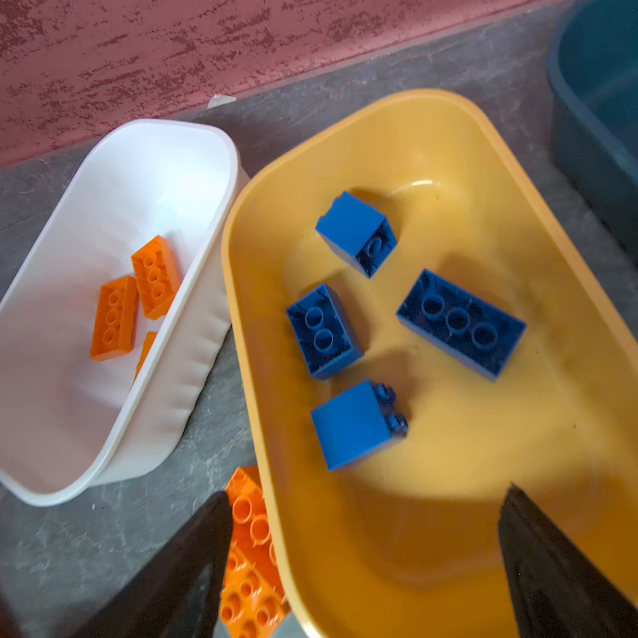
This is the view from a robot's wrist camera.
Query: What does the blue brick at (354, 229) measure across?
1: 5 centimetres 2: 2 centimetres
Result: 1: 5 centimetres
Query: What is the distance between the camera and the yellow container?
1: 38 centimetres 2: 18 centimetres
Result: 2: 18 centimetres
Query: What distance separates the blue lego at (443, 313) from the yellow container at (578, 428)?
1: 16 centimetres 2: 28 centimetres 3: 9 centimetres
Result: 3: 9 centimetres
